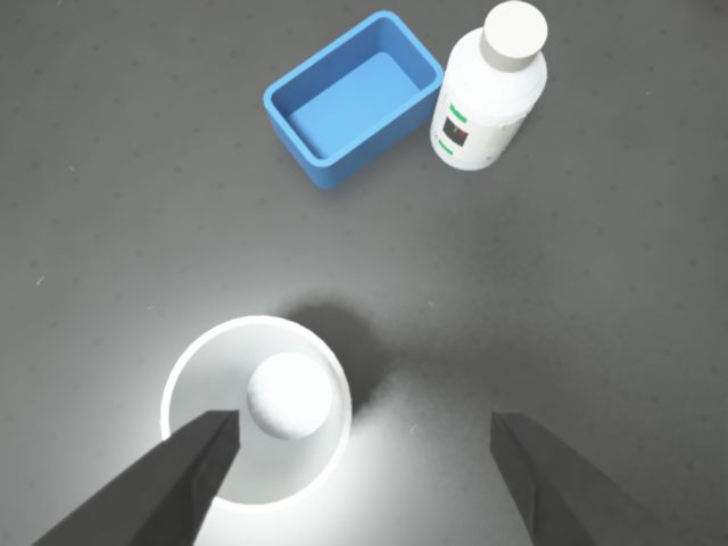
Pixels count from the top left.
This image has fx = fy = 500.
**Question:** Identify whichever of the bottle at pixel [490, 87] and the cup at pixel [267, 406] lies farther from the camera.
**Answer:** cup

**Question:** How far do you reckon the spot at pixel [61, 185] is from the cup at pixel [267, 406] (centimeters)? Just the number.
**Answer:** 21.1

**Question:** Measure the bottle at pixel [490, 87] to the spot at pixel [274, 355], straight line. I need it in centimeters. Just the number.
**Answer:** 20.4

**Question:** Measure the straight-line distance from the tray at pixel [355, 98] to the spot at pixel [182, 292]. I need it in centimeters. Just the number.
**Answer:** 18.0

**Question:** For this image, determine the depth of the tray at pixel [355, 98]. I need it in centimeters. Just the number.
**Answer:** 35.3

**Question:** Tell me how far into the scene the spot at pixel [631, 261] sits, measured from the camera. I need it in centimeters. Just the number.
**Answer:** 33.5

